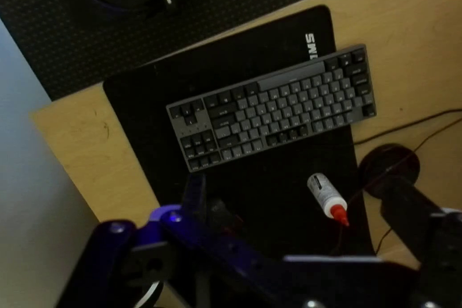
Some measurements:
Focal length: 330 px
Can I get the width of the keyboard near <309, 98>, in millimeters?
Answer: 129
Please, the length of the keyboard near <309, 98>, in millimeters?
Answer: 360
